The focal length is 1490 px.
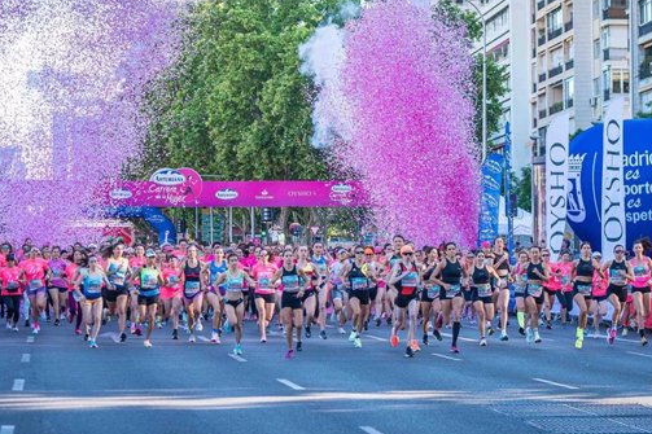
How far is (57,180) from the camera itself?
4367 cm

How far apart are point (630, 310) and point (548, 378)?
13.1 metres

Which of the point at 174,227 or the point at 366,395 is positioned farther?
the point at 174,227

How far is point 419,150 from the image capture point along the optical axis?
49652 millimetres

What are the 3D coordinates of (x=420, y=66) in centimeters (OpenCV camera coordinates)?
(322, -511, 5073)

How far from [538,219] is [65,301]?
14.6 m

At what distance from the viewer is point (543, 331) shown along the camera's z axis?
32426mm

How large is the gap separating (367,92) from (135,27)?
427 inches

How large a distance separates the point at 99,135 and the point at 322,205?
1849cm

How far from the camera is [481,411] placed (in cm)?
1508

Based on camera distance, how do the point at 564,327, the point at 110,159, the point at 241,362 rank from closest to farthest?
the point at 241,362 → the point at 564,327 → the point at 110,159

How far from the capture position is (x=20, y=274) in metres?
30.6

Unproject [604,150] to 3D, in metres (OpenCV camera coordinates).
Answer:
(6.45, -1.53, 34.69)

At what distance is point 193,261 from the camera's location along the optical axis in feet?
91.8

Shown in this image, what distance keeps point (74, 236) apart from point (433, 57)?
49.4 ft

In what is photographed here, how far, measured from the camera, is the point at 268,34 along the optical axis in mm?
62117

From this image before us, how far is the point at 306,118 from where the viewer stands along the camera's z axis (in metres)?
62.2

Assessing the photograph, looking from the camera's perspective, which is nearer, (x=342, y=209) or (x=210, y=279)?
(x=210, y=279)

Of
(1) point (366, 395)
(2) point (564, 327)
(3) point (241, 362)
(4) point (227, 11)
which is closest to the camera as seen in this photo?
(1) point (366, 395)

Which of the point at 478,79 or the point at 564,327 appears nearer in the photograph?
the point at 564,327

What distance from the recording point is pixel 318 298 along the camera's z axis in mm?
29870

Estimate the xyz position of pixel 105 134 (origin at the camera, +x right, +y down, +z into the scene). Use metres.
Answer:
(-6.66, -2.50, 44.81)

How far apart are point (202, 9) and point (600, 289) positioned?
4049cm
